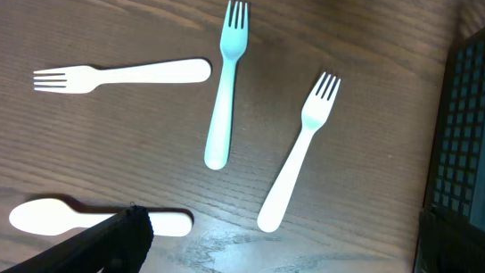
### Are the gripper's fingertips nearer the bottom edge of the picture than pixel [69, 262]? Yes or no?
No.

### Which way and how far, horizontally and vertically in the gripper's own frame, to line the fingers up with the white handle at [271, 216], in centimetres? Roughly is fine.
It's 1 centimetre to the left and 13 centimetres down in the gripper's frame.

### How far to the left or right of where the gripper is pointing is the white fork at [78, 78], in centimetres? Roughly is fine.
Left: 19 centimetres.

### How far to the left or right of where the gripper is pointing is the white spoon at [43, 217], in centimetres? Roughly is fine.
Left: 22 centimetres.

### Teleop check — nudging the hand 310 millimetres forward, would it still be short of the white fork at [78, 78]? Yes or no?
No.

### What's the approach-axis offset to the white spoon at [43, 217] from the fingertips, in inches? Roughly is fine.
5 inches.

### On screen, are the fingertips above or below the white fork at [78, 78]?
The fingertips appear below the white fork at [78, 78] in the photo.

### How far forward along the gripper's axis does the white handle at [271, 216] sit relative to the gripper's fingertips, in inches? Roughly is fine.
5 inches.

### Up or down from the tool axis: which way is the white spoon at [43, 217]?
In the gripper's own frame, pointing straight at the white spoon at [43, 217] requires the gripper to move down.

